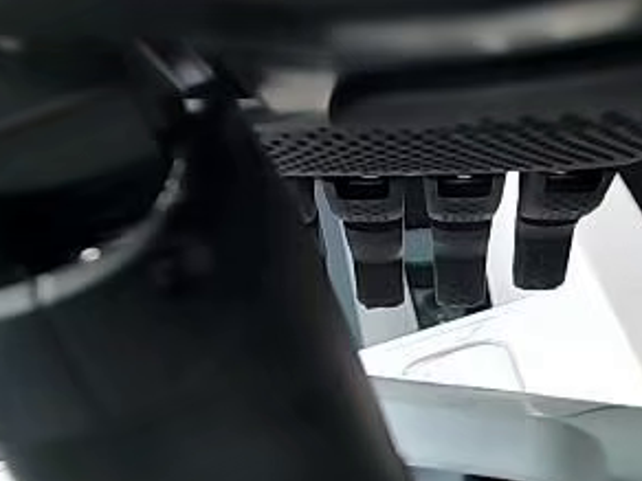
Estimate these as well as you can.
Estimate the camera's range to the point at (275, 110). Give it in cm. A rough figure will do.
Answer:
~7 centimetres
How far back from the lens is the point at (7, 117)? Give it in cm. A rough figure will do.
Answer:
~6 centimetres
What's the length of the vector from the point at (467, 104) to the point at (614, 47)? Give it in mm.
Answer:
~14 millimetres
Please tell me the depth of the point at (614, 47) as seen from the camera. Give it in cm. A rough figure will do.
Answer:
~5 centimetres
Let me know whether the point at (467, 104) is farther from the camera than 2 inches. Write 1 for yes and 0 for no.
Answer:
1
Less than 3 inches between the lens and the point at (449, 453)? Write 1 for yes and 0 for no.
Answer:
0
